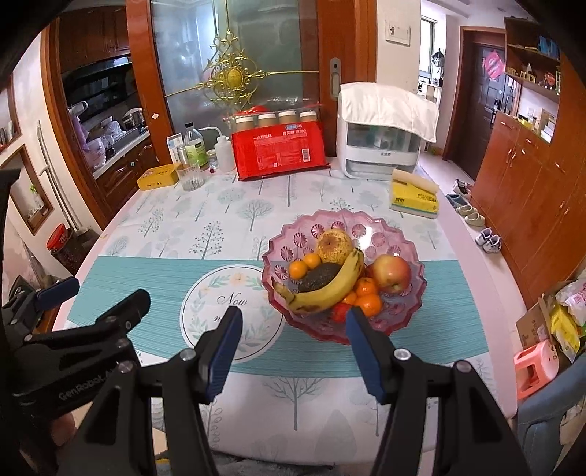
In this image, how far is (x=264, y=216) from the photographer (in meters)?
0.56

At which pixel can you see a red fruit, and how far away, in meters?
(339,311), 0.318 meters

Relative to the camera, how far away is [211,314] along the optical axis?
0.38m

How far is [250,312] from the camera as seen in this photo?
0.38 metres

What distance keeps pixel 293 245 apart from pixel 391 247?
0.628 feet

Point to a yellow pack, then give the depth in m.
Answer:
(414, 198), 0.508 m

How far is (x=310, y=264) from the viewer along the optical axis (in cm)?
39.3

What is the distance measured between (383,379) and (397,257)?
0.30 m

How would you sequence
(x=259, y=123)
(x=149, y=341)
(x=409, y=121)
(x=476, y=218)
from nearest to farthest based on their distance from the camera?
(x=149, y=341) < (x=409, y=121) < (x=259, y=123) < (x=476, y=218)

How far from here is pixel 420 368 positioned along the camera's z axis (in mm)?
66

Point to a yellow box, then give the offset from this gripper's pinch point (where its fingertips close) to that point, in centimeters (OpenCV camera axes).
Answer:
(158, 176), offset (-51.3, -32.2, 56.8)

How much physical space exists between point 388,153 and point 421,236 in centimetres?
26.3

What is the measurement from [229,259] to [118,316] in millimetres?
371

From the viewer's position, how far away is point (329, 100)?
2.099ft

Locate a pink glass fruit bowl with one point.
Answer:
[370,229]

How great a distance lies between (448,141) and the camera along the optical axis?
235.7cm

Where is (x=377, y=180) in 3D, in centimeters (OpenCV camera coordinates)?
(26.8, -22.8, 65.6)

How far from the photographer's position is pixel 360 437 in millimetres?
228

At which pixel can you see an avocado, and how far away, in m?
[317, 276], 0.363 m

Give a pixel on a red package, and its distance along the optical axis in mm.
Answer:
[280, 154], 641 mm

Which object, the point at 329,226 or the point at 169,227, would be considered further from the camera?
the point at 169,227

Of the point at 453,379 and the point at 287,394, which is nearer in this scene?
the point at 453,379

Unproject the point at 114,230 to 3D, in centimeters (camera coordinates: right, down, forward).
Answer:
(-60.5, -7.4, 57.5)
